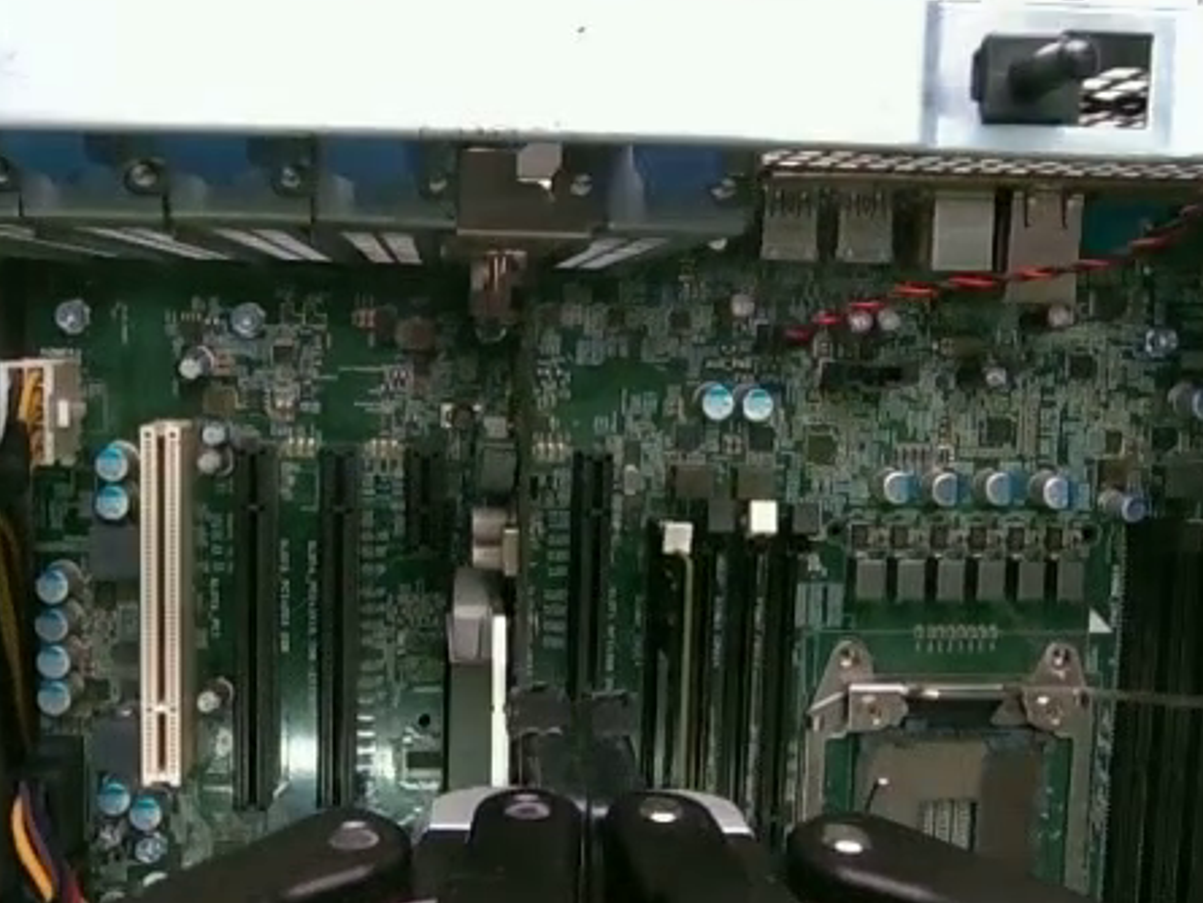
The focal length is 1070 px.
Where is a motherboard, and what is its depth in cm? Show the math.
Position in the image: (804, 517)
Opposite edges: (38, 591), (1129, 562)
Span in pixels = √((1129 - 38)² + (591 - 562)²) = 1091 px
Actual span ≈ 27.2 cm
Distance = focal length · actual span / span in pixels = 1070 · 27.2 / 1091 = 26.7 cm
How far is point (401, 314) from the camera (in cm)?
25.8
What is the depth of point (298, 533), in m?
0.260
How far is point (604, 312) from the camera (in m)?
0.261
